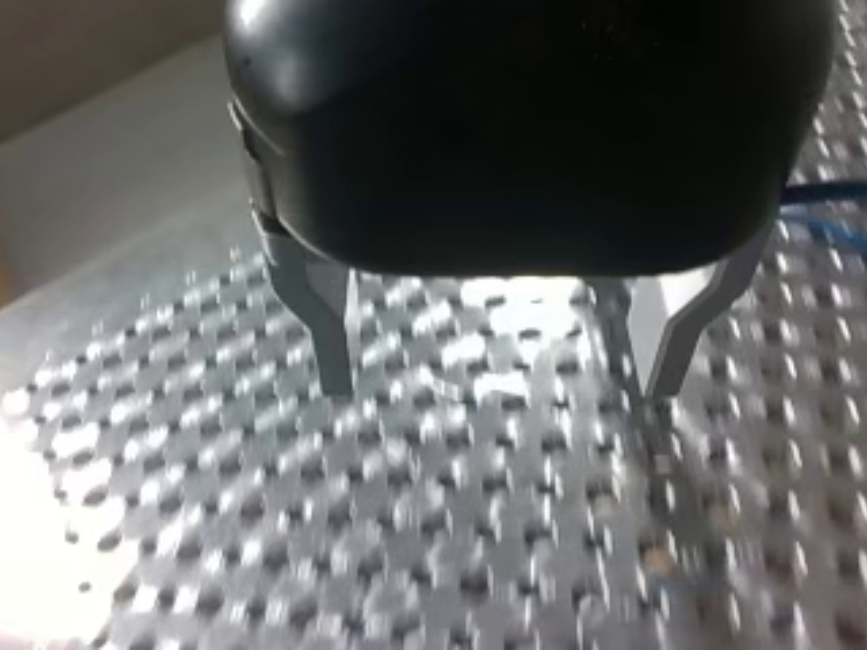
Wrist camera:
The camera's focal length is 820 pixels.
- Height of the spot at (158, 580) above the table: 0 cm.
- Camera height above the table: 18 cm.
